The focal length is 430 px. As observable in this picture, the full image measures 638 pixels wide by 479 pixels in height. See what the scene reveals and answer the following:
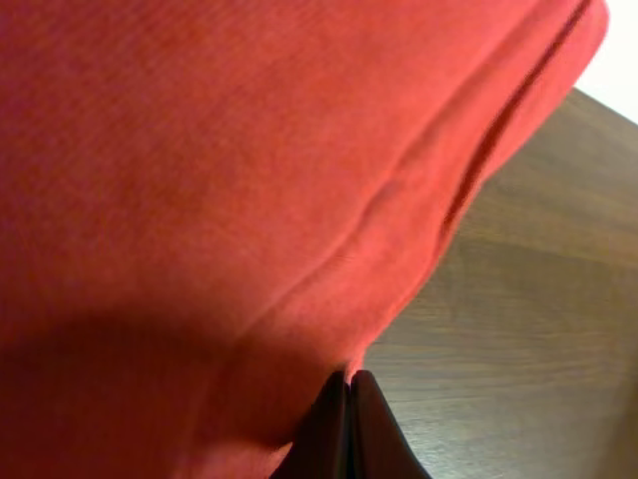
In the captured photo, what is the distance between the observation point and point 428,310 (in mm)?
259

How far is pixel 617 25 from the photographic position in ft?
0.890

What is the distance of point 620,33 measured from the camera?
27.8cm

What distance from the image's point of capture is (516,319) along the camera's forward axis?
0.298 m

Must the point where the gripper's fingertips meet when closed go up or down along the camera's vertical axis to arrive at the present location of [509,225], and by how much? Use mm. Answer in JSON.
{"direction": "up", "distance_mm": 44}

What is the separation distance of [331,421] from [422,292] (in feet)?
0.645

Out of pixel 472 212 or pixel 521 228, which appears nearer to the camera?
pixel 472 212

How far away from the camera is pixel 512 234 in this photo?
30.2 centimetres

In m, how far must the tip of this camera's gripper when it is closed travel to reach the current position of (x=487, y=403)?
0.225

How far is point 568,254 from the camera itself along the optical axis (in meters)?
0.335

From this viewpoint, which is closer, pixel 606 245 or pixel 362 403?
pixel 362 403

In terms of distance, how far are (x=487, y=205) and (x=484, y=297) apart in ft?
0.207

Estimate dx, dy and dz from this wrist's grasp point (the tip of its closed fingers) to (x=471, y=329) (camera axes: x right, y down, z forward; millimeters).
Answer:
(93, 25, 181)

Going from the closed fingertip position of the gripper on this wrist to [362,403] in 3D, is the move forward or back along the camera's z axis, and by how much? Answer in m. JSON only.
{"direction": "back", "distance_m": 0.019}

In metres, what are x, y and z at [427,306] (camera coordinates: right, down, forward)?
(0.066, 0.041, 0.258)

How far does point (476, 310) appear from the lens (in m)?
0.279

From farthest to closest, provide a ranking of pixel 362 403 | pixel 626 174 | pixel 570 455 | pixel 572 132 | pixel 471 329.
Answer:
pixel 626 174 > pixel 572 132 > pixel 570 455 > pixel 471 329 > pixel 362 403

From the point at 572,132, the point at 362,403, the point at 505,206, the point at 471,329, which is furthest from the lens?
the point at 572,132

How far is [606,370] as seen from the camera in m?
0.354

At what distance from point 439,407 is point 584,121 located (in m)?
0.280

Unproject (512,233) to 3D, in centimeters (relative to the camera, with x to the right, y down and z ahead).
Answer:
(14.1, -0.4, 30.3)

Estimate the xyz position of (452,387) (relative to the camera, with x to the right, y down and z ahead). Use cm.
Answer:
(8.4, 9.3, 26.5)

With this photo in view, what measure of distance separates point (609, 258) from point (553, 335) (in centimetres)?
11.0

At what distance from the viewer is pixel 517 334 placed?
298 mm

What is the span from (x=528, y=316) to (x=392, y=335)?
0.418 ft

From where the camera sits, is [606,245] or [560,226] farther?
[606,245]

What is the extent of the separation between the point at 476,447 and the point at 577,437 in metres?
0.121
